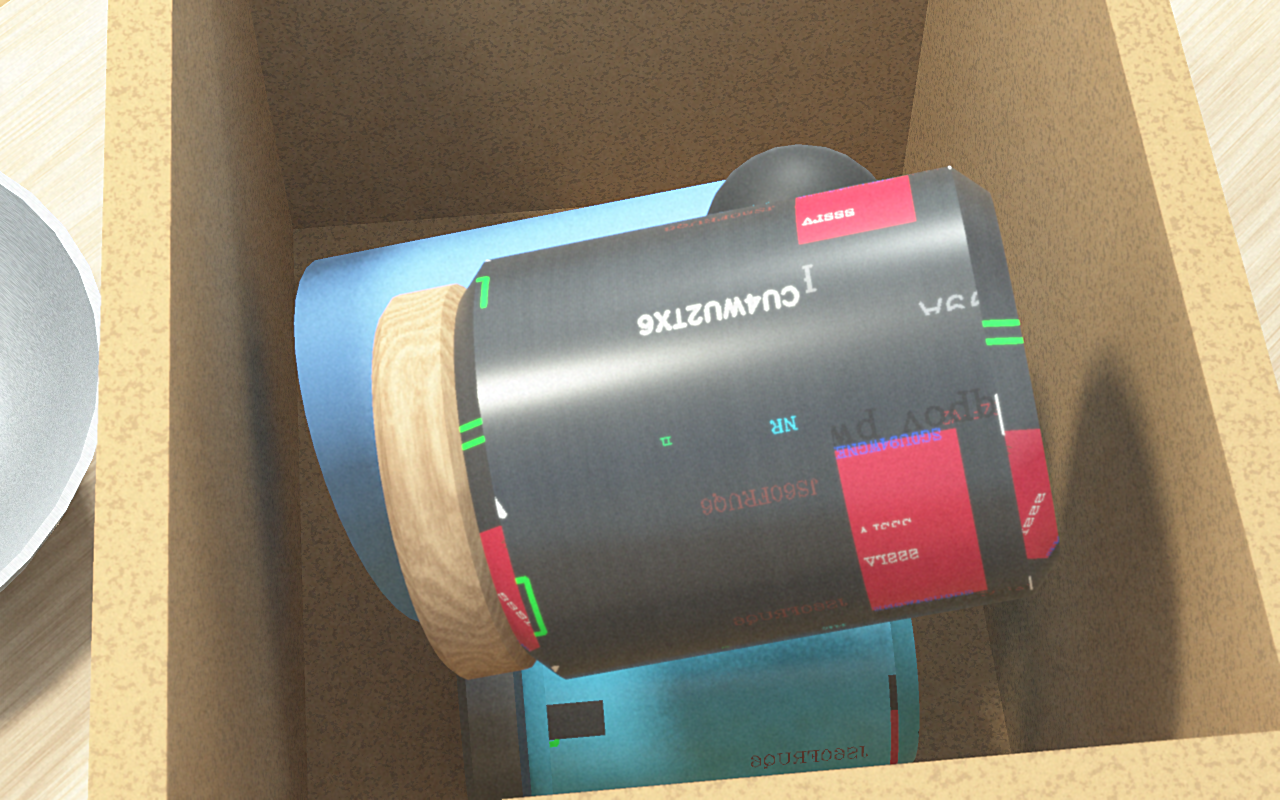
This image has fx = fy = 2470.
What does the jar at (715,433) measure across?
[A] 13.2 cm
[B] 7.7 cm
[B]

From end to end, how long is the jar at (715,433)?
[A] 11.1 cm
[B] 7.5 cm
[A]

